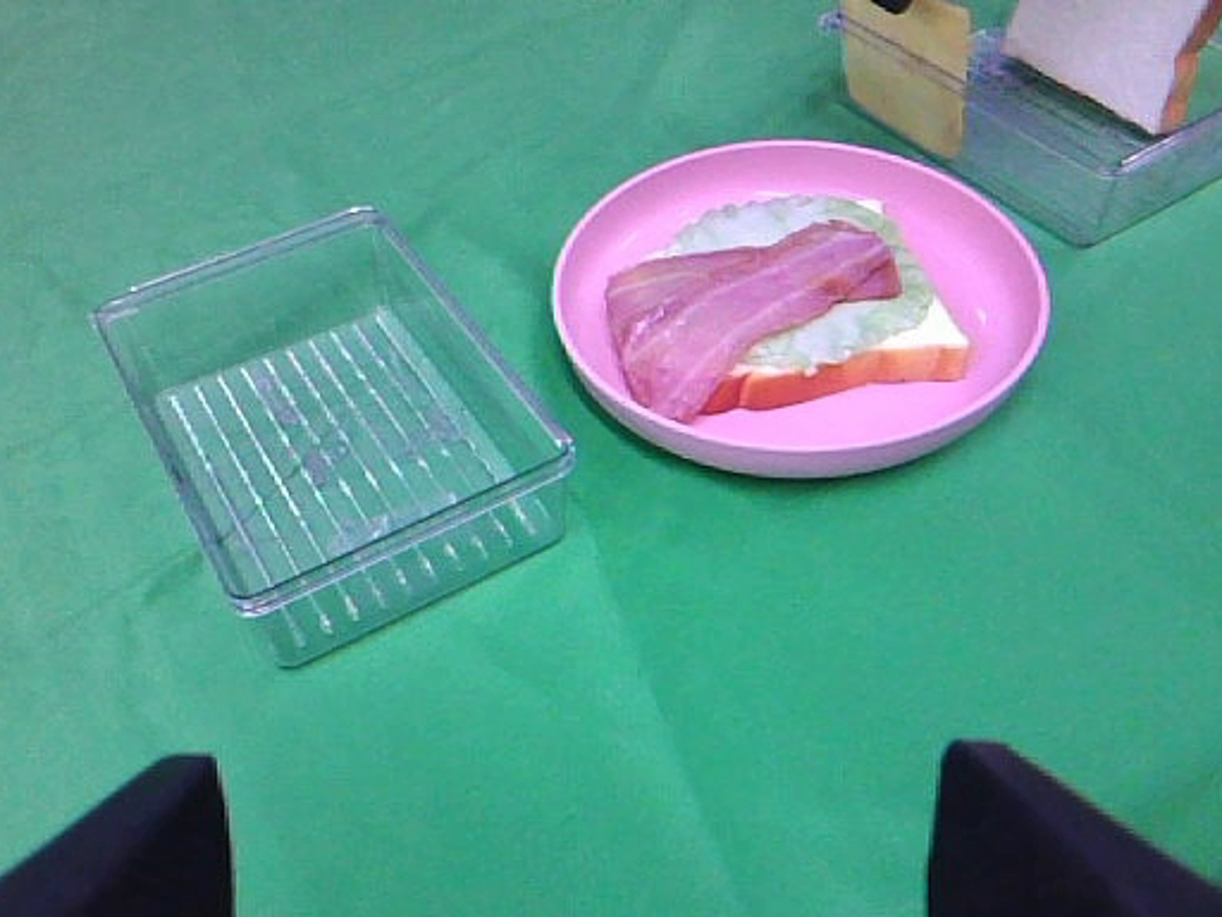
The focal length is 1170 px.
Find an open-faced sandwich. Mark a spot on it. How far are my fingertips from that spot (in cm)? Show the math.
Where the fingertips would meet: at (574, 831), depth: about 12.1 cm
Open-faced sandwich: at (788, 299), depth: about 50.3 cm
Ahead = object depth - fingertip depth = 50.3 - 12.1 = 38.2 cm
Right of the fingertips: about 9.1 cm
Down from the fingertips: about -12.6 cm
Total distance = sqrt(ahead^2 + right^2 + down^2) = sqrt(38.2^2 + 9.1^2 + (-12.6)^2) = 41.2 cm
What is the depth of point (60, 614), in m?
0.454
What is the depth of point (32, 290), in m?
0.589
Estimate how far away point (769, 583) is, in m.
0.443
